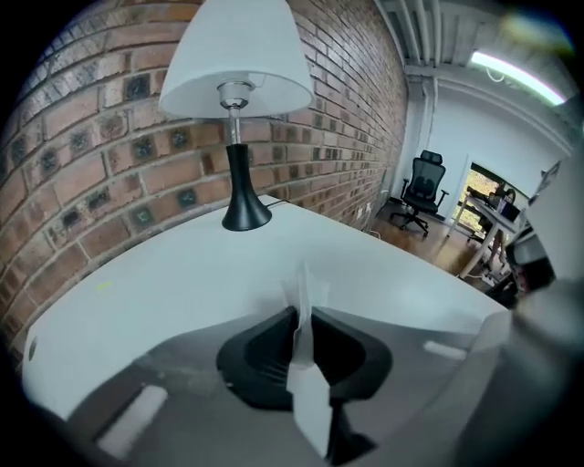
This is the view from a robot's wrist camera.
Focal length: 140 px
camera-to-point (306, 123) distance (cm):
37.1
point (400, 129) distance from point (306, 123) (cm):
211.2
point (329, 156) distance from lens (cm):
53.1
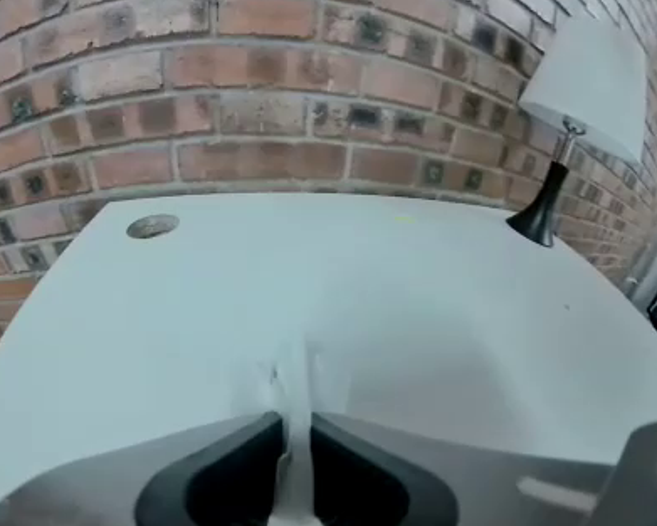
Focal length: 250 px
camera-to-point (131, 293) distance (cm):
15.5
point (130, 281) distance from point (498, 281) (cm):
35.4
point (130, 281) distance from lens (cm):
16.4
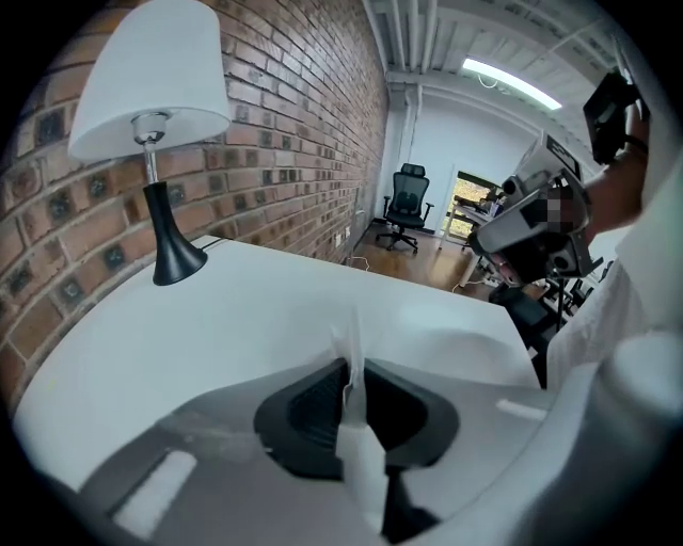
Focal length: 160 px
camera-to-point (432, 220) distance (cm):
266.7
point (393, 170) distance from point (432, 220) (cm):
114.3
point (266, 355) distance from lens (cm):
11.7
